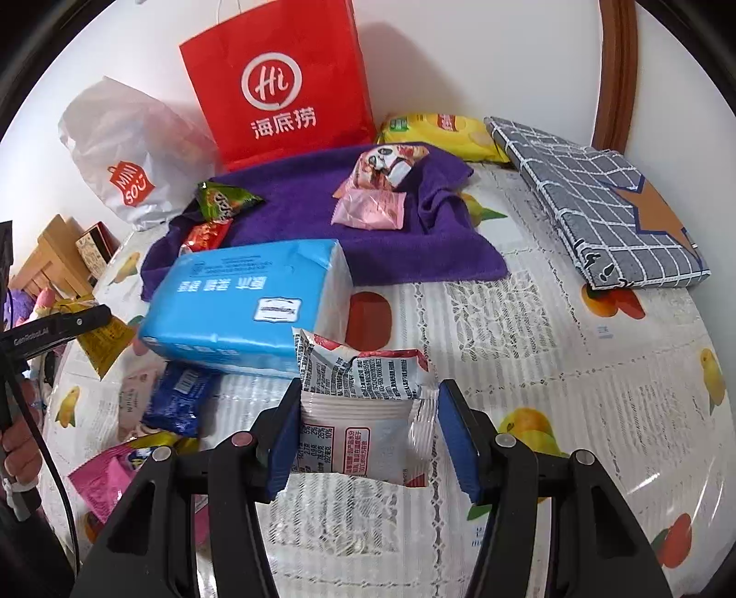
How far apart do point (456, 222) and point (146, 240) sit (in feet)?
1.584

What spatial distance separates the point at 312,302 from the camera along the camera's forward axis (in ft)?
0.499

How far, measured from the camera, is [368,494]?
0.453 feet

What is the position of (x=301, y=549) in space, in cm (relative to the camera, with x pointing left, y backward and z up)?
(4.2, -11.7, -13.6)

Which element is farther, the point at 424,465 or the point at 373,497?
the point at 373,497

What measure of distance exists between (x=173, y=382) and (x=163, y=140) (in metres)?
0.364

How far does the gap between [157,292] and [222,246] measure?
0.420 feet

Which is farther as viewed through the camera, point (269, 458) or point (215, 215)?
point (215, 215)

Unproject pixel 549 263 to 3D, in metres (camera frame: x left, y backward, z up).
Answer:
(-0.159, -0.219, 0.045)

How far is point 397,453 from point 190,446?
159 mm

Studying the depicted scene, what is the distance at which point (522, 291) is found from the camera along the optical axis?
20.6 centimetres

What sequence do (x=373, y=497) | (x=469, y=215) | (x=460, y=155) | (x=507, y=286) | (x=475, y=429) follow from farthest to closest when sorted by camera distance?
(x=460, y=155) → (x=469, y=215) → (x=507, y=286) → (x=373, y=497) → (x=475, y=429)

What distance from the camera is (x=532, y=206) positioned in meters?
0.273

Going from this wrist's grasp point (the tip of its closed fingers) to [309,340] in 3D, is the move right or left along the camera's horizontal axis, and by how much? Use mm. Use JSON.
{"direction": "left", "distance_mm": 26}

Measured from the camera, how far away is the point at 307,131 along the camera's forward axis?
0.311 meters

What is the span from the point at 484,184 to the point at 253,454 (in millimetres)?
349

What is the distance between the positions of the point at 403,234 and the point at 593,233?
18.6cm

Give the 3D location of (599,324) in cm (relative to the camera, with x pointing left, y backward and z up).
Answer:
(-18.2, -17.6, -0.9)

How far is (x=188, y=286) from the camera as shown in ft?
0.563

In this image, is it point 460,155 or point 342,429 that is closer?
point 342,429

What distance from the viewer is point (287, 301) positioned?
153 mm

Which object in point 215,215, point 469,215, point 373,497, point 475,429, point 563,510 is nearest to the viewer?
point 563,510

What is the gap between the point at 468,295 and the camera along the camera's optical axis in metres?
0.212

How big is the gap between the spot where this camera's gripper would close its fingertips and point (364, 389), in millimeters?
22

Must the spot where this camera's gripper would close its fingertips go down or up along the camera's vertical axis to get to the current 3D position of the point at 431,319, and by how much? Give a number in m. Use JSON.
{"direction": "up", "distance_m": 0.032}

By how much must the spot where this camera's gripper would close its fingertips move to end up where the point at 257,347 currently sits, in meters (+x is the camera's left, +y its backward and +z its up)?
(0.064, -0.015, 0.018)

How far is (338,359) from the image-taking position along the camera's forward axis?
0.106 m
